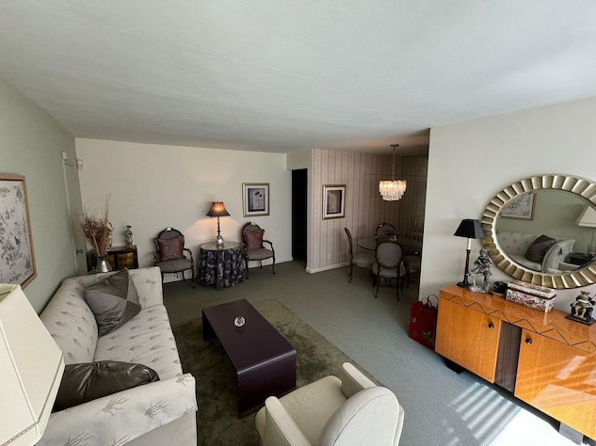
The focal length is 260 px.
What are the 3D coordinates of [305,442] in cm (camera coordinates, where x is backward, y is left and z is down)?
(-120, -3, 100)

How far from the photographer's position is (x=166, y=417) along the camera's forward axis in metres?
1.29

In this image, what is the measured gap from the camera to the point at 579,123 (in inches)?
78.6

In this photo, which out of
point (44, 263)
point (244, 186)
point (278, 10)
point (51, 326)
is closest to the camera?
point (278, 10)

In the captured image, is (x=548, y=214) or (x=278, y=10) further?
(x=548, y=214)

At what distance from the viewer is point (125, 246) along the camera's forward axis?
4.19 metres

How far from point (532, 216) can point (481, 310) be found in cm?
93

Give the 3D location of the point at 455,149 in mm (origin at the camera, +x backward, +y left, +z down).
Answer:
(-2745, -1640, -770)

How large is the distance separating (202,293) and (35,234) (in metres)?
2.57

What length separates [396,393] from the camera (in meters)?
2.21

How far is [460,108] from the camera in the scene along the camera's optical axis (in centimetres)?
222

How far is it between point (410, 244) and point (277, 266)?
8.94 feet

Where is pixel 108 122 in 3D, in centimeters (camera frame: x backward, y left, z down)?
(-280, 200, -106)

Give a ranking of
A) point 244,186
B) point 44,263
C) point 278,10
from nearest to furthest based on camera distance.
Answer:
point 278,10 < point 44,263 < point 244,186

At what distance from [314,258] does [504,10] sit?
454cm

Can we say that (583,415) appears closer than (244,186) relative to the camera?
Yes

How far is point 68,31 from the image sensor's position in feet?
3.66

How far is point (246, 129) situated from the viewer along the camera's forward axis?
307cm

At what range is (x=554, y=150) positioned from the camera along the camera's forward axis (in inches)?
83.7

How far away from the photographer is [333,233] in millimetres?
5448

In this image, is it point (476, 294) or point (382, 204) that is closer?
point (476, 294)

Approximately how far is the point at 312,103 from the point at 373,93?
0.49m

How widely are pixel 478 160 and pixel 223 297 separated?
12.3 feet
